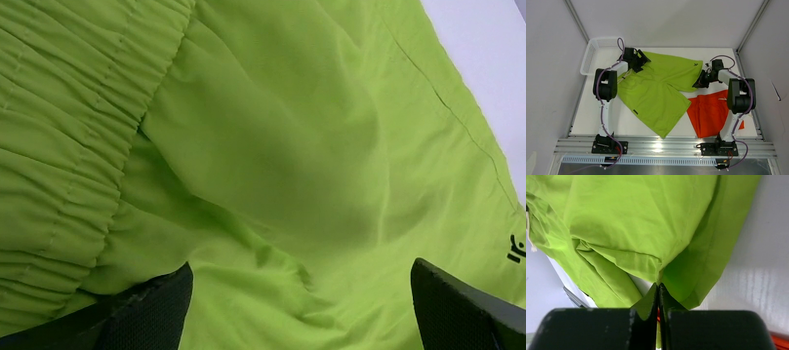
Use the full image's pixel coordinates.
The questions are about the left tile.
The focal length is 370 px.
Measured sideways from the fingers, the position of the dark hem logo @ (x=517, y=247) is twenty-four centimetres right.
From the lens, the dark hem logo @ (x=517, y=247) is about forty-two centimetres away.
